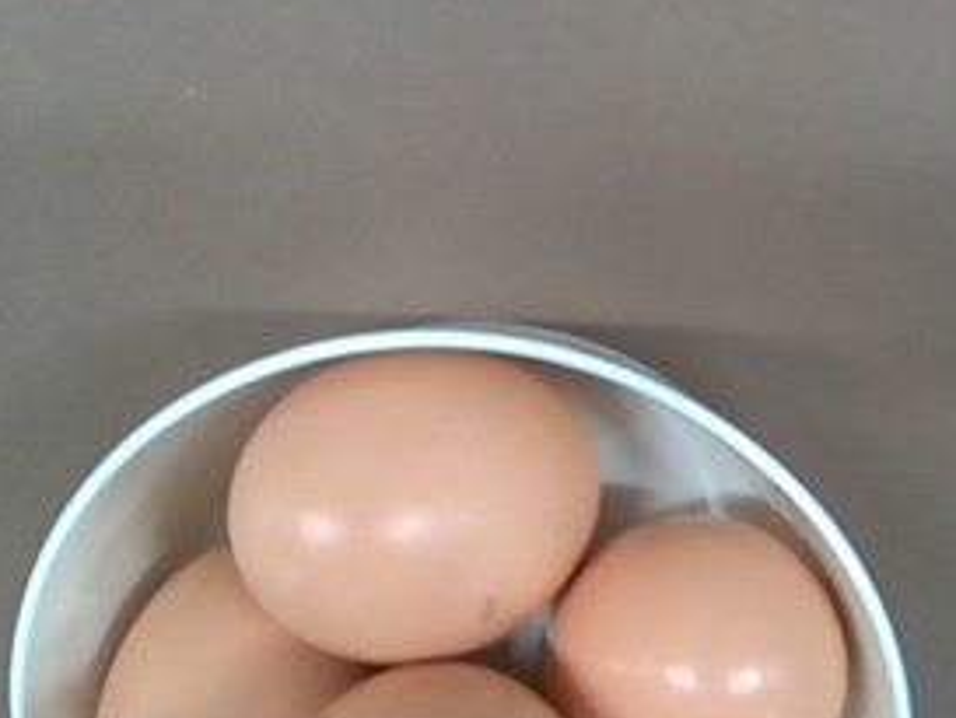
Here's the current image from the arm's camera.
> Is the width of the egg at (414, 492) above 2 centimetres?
yes
